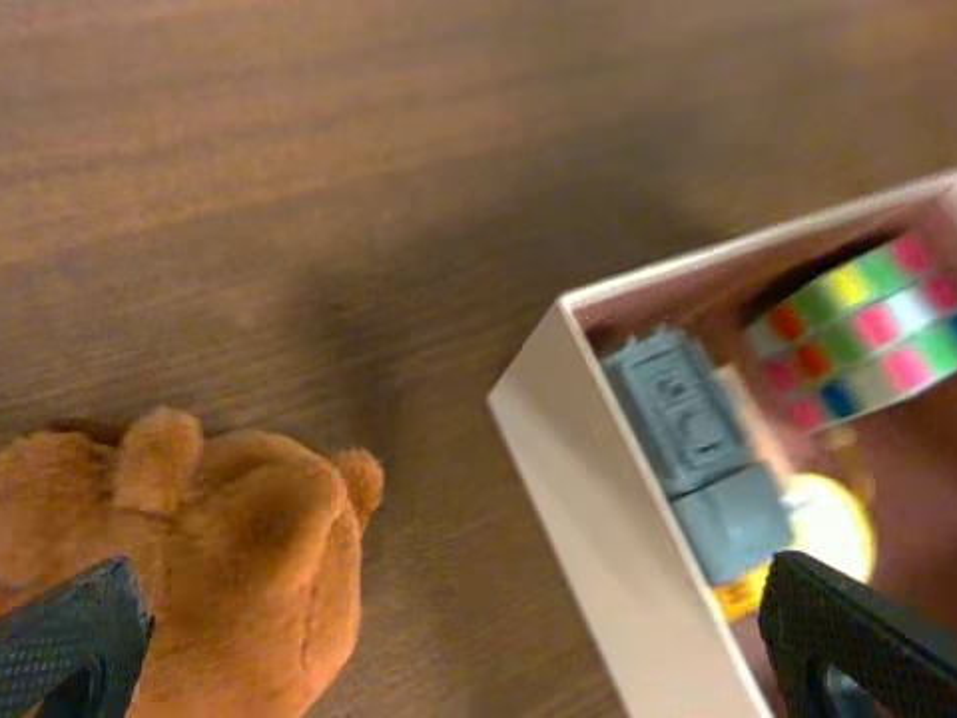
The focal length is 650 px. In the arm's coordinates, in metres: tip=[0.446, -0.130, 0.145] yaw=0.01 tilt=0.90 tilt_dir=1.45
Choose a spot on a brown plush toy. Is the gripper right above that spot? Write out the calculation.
Brown plush toy: at (180, 549)
Spot straight below the gripper: (387, 629)
Offset right in the picture: about -0.059 m
Offset up in the picture: about 0.015 m
Picture right, in the arm's axes = (cos(yaw), sin(yaw)) = (cos(0.01), sin(0.01)) = (1.000, 0.010)
Picture up, in the arm's axes = (-sin(yaw), cos(yaw)) = (-0.010, 1.000)
Move = offset right * picture right + offset up * picture up = -0.059 * (1.000, 0.010) + 0.015 * (-0.010, 1.000) = (-0.059, 0.014) m
Target = tip + move = (0.446, -0.130) + (-0.059, 0.014) = (0.387, -0.116) m
Distance to move = sqrt((-0.059)^2 + 0.014^2) = 0.061 m
Lined up (within 0.02 m)? 0.061 >= 0.02, so no
